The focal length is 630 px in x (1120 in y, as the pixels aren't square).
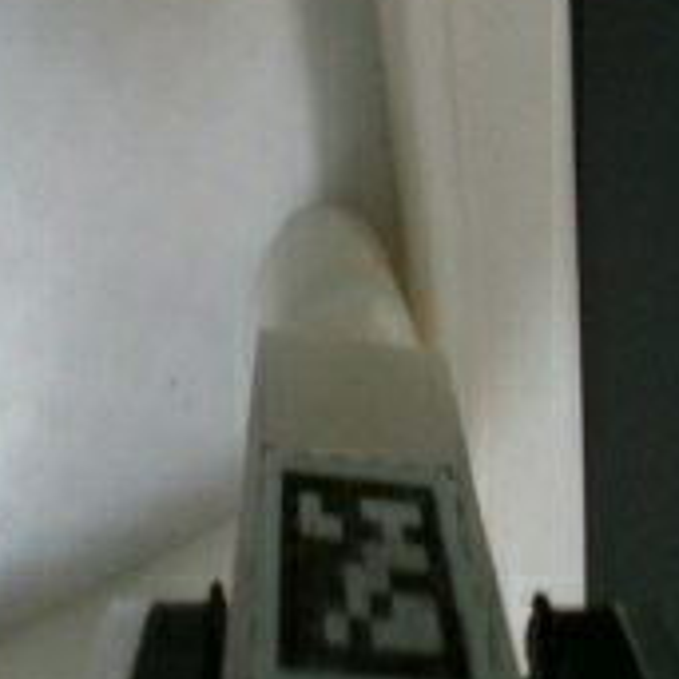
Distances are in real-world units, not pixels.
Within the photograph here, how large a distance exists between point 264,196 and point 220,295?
1.5cm

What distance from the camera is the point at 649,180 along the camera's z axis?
14.8 centimetres

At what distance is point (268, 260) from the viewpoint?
13.0cm

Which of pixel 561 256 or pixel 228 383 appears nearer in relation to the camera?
pixel 561 256

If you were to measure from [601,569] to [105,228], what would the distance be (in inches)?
5.40

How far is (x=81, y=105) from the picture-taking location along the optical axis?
11.7 cm

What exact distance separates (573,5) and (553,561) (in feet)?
0.218

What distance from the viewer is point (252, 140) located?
12.4cm

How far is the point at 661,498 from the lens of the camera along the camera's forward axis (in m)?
0.172

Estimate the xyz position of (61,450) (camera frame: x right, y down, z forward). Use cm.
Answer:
(-5.8, 1.3, 13.1)

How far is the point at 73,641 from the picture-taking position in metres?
0.135

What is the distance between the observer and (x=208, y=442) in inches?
5.40

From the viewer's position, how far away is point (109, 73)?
11.6cm

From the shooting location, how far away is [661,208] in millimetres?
150

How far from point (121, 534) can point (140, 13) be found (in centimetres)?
6.3

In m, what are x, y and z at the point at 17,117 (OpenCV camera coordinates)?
(-0.059, -0.023, 0.115)

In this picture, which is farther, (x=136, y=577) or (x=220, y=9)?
(x=136, y=577)

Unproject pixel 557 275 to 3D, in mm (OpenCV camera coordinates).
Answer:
(40, -7, 115)

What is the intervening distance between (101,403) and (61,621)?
0.099 ft

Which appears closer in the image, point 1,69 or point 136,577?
point 1,69

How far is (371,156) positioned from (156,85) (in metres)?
0.043
